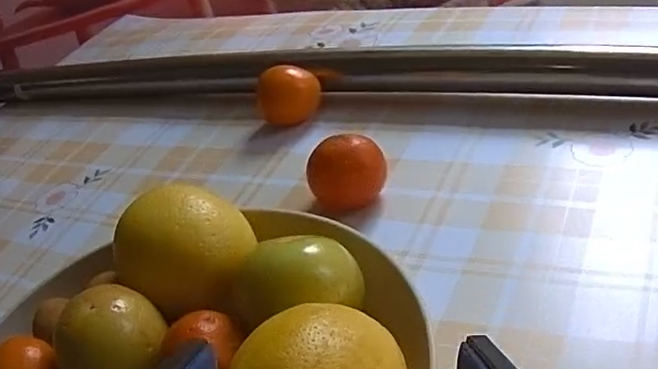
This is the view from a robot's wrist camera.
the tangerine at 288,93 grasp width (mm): 37
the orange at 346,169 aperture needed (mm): 38
